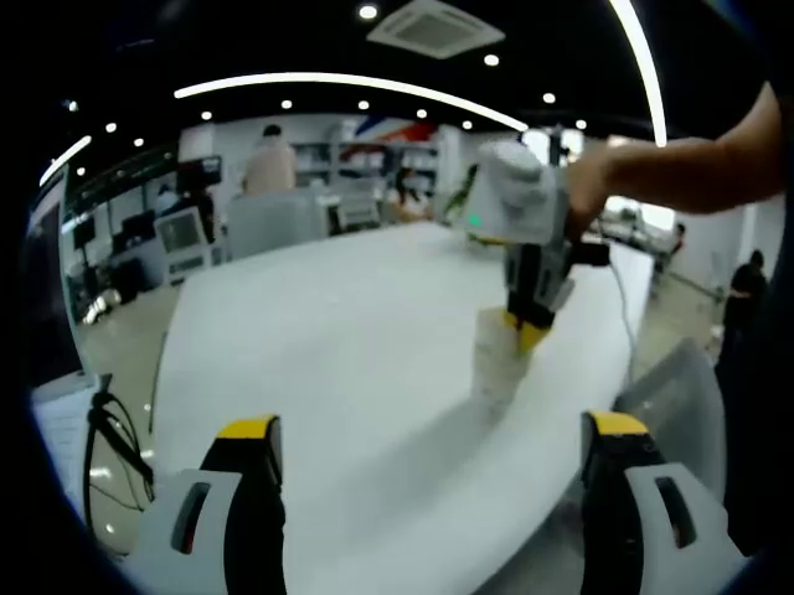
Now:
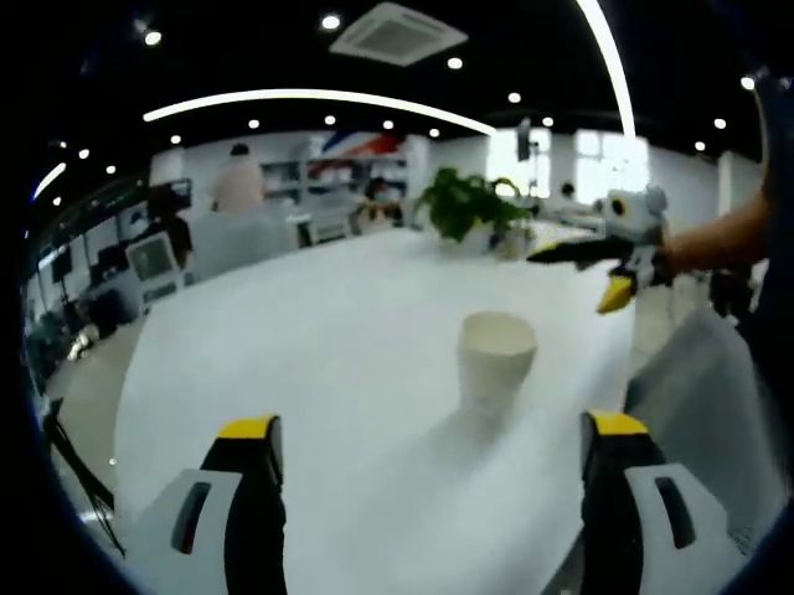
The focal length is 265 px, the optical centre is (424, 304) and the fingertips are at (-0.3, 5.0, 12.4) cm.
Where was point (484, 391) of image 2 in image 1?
[490, 383]
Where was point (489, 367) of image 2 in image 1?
[496, 360]
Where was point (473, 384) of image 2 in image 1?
[479, 376]
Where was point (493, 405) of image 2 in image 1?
[497, 397]
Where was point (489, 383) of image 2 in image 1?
[495, 375]
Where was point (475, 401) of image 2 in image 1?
[481, 391]
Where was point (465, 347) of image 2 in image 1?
[476, 340]
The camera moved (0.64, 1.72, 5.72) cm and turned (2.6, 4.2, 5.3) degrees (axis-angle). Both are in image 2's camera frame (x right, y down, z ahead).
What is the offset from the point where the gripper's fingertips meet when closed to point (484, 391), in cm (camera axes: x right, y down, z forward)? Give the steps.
In image 1: (490, 383)
Lens distortion: small
Corrected for the turn = (490, 383) rotated by (-2.6, -4.2, -5.3) degrees = (478, 389)
Shift in x = 478 - 484 = -6 px, too small to triangulate
Depth by eye ≈ 21.5 cm
Right of the camera ≈ 5.2 cm
Down from the camera ≈ 7.5 cm
Offset = (right, down, depth) - fingertips = (5.2, 7.5, 21.5) - (-0.3, 5.0, 12.4) = (5.5, 2.5, 9.1) cm
If I closed now, would that point be between the fingertips? no
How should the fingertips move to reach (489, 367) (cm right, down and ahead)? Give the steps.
In image 1: (496, 360)
Lens distortion: small
Corrected for the turn = (496, 360) rotated by (-2.6, -4.2, -5.3) degrees = (481, 366)
Shift in x = 481 - 489 = -8 px, too small to triangulate
Depth by eye ≈ 20.0 cm
Right of the camera ≈ 5.1 cm
Down from the camera ≈ 5.0 cm
Offset = (right, down, depth) - fingertips = (5.1, 5.0, 20.0) - (-0.3, 5.0, 12.4) = (5.4, 0.0, 7.6) cm
If I closed now, would that point be between the fingertips? no
